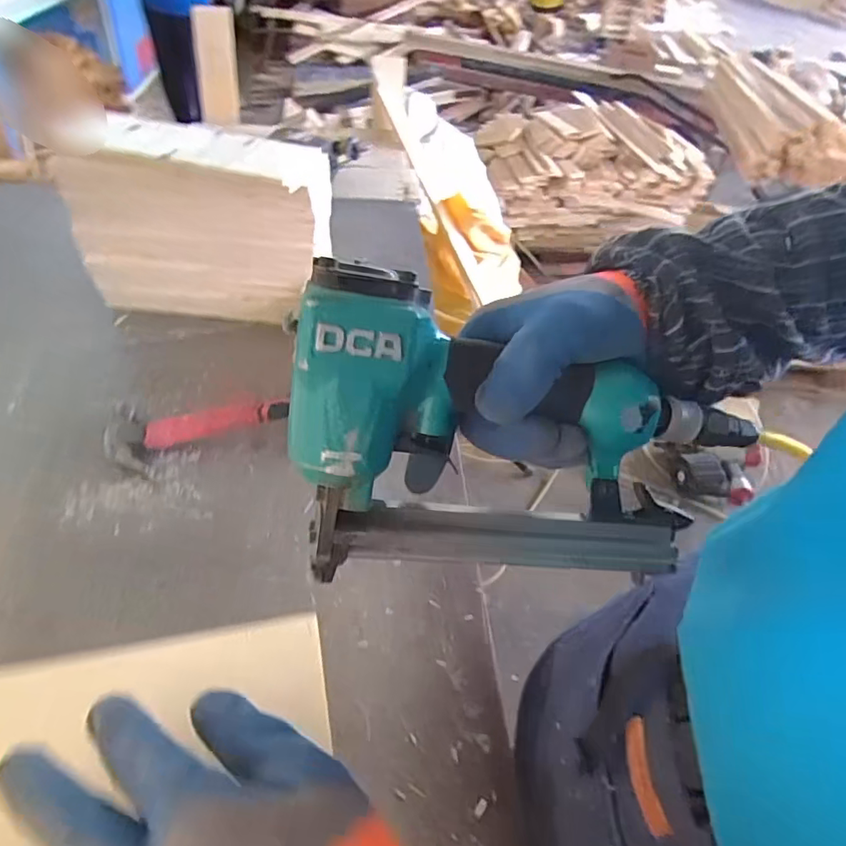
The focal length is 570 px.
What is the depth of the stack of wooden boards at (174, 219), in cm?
86.3
